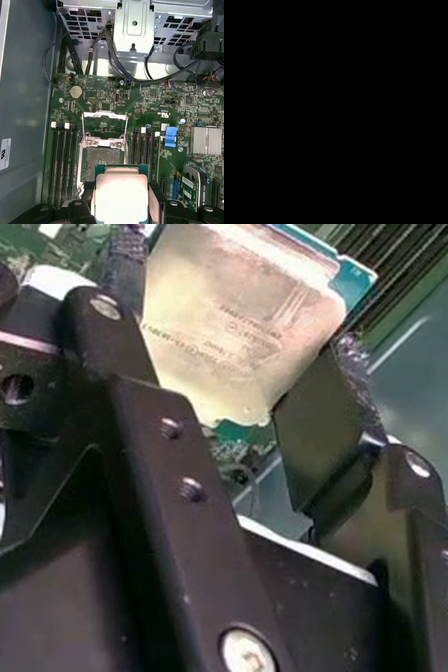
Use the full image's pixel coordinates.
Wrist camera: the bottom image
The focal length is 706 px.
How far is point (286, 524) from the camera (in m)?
0.309
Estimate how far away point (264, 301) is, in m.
0.143
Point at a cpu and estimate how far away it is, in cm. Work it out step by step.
Pixel: (245, 315)
Edges: (146, 262), (310, 360)
Size in pixels = √((310 − 146)² + (360 − 262)²) = 191 px
True size ≈ 4.1 cm
Depth = focal length × true size / size in pixels = 706 × 4.1 / 191 = 15.2 cm
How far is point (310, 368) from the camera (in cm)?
15.2
